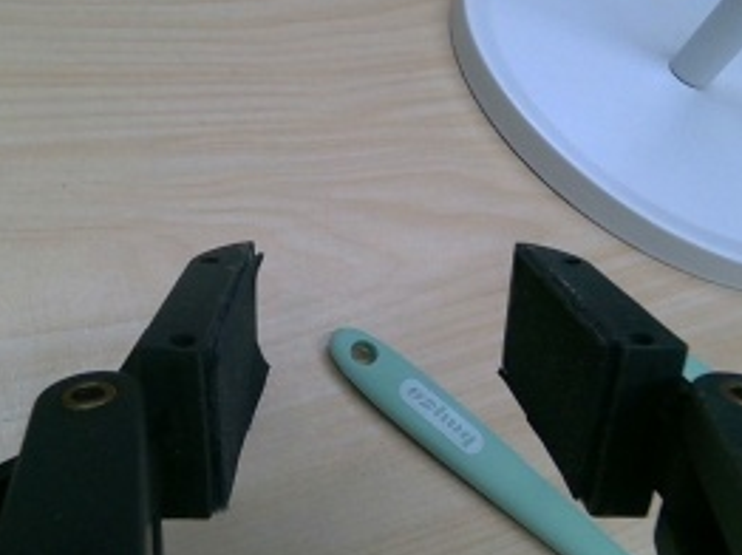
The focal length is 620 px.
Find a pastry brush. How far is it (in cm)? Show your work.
Position in the image: (480, 451)
Edges: (490, 501), (522, 462)
Size in pixels = √((522 − 490)² + (501 − 462)²) = 50 px
Actual size ≈ 1.3 cm
Distance = focal length × actual size ÷ size in pixels = 620 × 1.3 ÷ 50 = 16.1 cm
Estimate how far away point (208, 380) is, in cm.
7.8
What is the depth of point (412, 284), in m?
0.177
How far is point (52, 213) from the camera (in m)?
0.159
